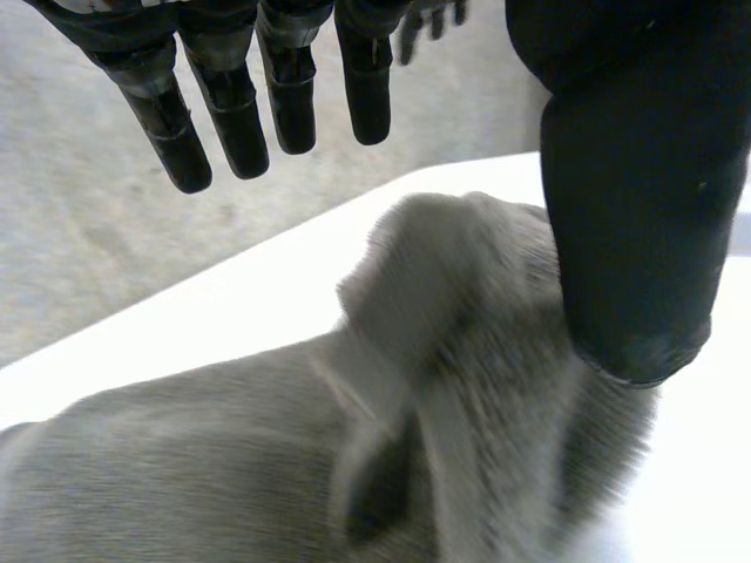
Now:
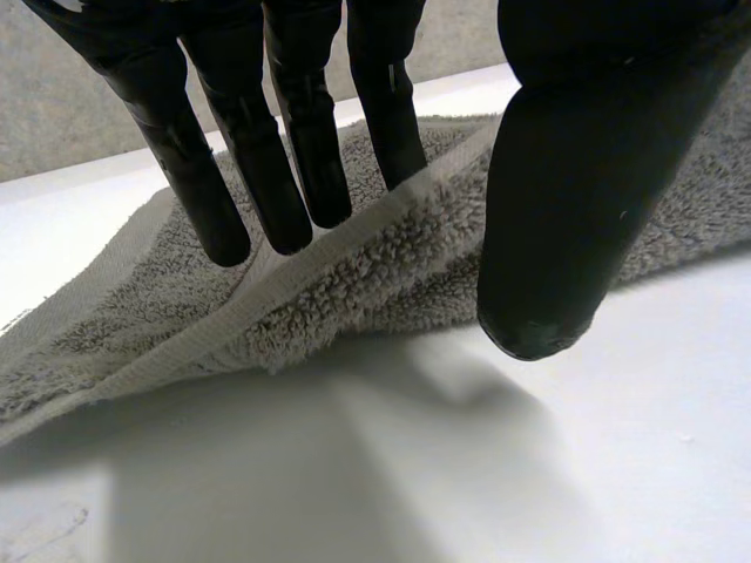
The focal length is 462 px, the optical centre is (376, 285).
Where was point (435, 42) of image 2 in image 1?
[249, 215]
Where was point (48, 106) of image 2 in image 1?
out of view
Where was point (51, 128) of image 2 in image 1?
out of view
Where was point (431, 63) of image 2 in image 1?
[250, 233]
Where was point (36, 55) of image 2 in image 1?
out of view
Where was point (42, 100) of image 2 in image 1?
out of view
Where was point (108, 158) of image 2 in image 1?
out of view
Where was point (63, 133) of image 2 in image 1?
out of view
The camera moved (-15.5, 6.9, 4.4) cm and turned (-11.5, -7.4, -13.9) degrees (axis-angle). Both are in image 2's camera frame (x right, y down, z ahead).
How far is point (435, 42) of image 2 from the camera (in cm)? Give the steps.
Match in image 1: (249, 215)
Lens distortion: small
Without the rotation = (249, 215) rotated by (11.5, 7.4, 13.9) degrees = (338, 97)
Disparity in x = 338 - 435 = -97 px
Pixels from centre = 338 - 376 = -38 px
Depth = (focal length * move right - pixels from centre * move ahead) / disparity = (462 * (-15.5) - (-38) * 4.4) / (-97) = (-7161 - (-167.2)) / (-97) = -6993.8 / (-97) = 72.1 cm
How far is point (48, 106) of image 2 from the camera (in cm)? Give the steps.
Match in image 1: out of view, so can't triangulate
Depth: about 52.7 cm
